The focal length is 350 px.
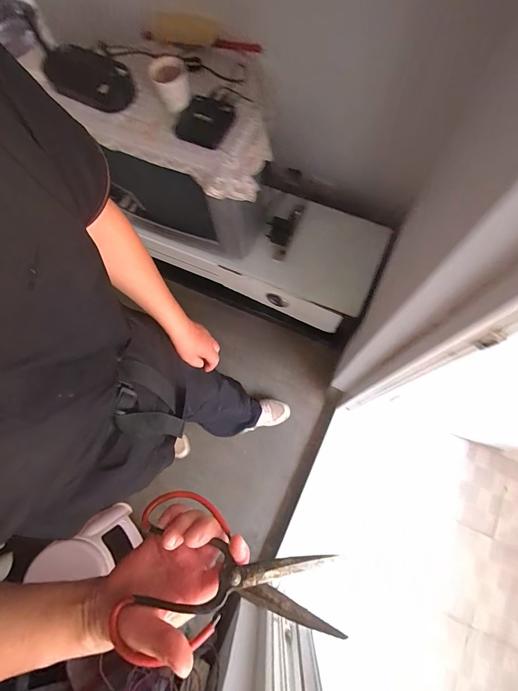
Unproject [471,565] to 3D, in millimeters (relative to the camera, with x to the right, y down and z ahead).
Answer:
(761, 788, 1248)

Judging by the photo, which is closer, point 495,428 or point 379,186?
point 379,186

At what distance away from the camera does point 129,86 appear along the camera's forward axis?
77.6 cm

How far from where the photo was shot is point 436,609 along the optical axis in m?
1.219

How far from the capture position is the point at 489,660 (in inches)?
45.44

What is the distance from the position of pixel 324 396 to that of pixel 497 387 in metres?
0.572

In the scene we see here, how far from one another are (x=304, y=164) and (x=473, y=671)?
1778 mm

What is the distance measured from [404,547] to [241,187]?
4.430 feet

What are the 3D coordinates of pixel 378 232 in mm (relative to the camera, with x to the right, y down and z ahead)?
(409, -386, 1190)

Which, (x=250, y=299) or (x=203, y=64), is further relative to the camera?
(x=250, y=299)

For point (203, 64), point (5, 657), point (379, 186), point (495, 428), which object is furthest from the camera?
point (495, 428)

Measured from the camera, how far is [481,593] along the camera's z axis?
1.220 m

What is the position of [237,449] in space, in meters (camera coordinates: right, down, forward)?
(-0.086, 0.415, 1.387)

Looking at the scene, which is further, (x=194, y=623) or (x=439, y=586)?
(x=439, y=586)

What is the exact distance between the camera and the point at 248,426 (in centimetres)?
125.5

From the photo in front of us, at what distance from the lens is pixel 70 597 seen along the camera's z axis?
1.119 feet

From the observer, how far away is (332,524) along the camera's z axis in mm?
1294

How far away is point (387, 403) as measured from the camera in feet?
4.378

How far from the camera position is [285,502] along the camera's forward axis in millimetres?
1294

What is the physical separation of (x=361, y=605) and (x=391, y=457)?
52.4 centimetres

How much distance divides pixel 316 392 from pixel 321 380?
0.054 metres

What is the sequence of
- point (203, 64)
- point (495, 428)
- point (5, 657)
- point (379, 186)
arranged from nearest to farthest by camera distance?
point (5, 657) < point (203, 64) < point (379, 186) < point (495, 428)

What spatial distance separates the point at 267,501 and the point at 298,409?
1.186 ft
